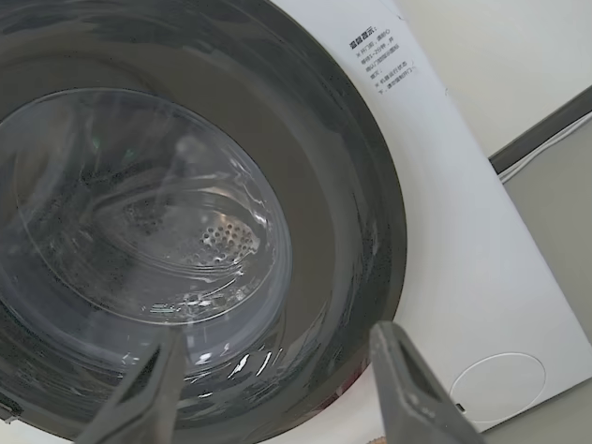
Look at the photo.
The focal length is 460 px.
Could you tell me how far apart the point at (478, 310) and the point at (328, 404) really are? about 18.4 cm
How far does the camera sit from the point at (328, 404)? about 48.6 cm
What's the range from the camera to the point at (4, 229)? about 43.0 cm
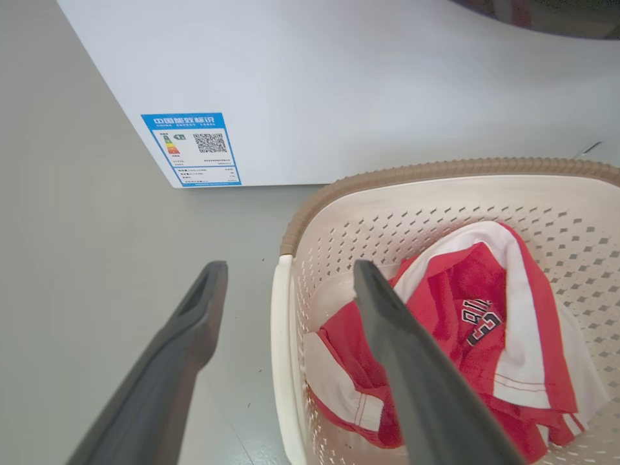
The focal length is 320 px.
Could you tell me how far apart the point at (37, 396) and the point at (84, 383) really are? about 5.3 cm
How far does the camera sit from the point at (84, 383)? about 31.6 cm
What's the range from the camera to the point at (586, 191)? about 26.1 cm
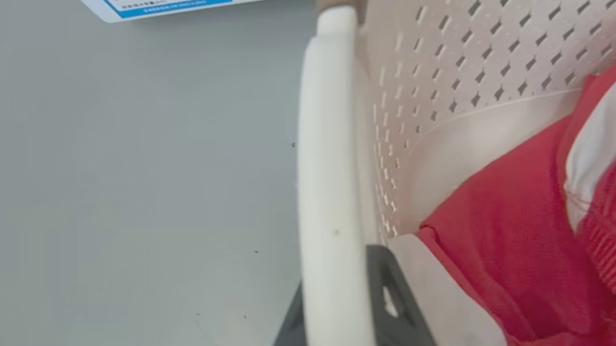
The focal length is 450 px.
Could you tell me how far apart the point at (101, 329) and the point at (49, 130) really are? about 13.2 cm
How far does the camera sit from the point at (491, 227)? about 18.9 cm
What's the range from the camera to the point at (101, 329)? about 26.2 cm
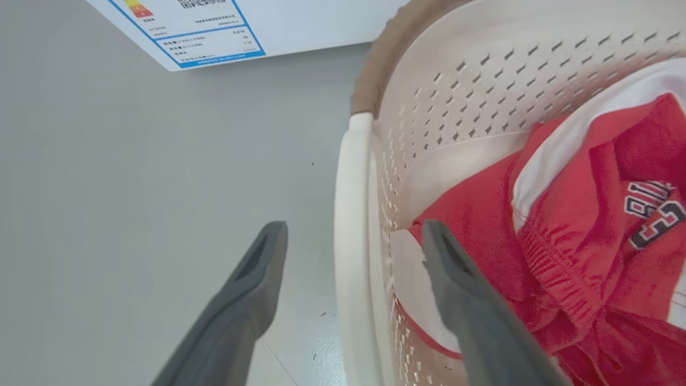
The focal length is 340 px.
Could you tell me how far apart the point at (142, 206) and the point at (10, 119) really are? about 17.6 cm
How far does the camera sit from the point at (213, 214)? about 28.4 cm
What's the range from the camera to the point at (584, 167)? about 16.5 cm
